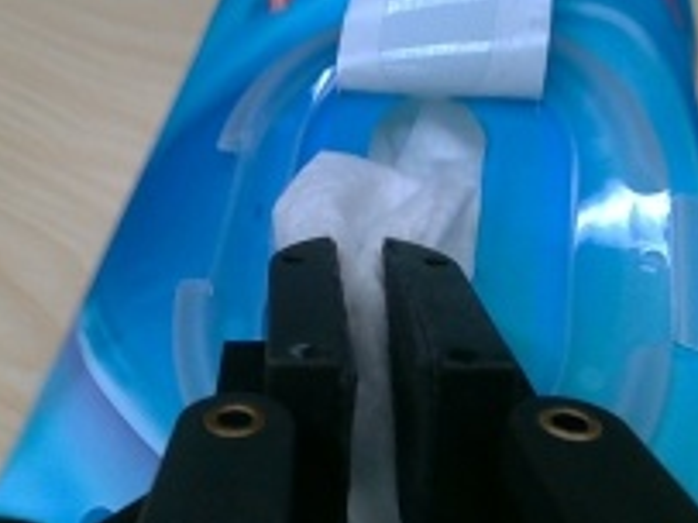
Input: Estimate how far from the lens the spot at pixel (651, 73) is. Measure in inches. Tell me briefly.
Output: Roughly 5.7 in from the viewpoint.
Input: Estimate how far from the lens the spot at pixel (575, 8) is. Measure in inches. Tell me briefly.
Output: Roughly 6.0 in from the viewpoint.
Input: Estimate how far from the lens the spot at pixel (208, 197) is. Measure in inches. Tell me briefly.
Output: Roughly 5.3 in from the viewpoint.
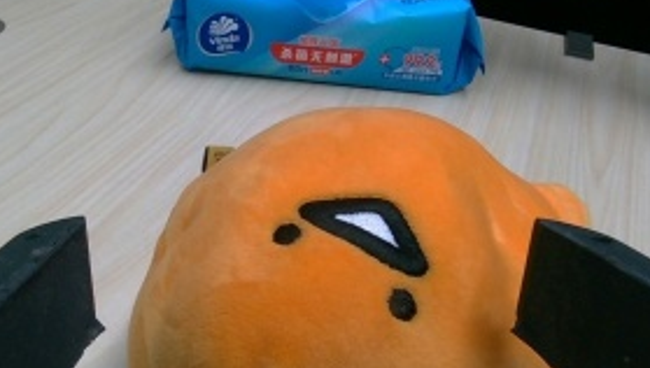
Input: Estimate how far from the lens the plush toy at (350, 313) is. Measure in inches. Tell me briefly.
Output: Roughly 3.4 in from the viewpoint.
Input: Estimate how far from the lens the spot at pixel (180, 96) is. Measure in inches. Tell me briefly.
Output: Roughly 12.9 in from the viewpoint.
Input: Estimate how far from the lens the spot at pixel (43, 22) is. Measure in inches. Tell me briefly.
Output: Roughly 15.3 in from the viewpoint.
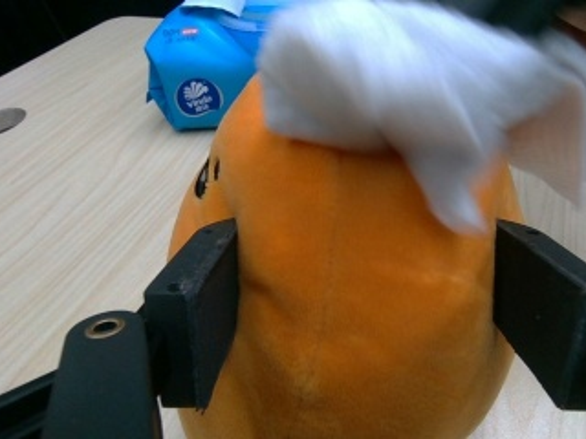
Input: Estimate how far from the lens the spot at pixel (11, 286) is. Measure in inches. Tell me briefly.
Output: Roughly 9.5 in from the viewpoint.
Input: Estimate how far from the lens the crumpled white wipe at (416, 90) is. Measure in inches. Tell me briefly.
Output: Roughly 2.5 in from the viewpoint.
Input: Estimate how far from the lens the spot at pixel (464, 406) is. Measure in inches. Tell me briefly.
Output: Roughly 3.1 in from the viewpoint.
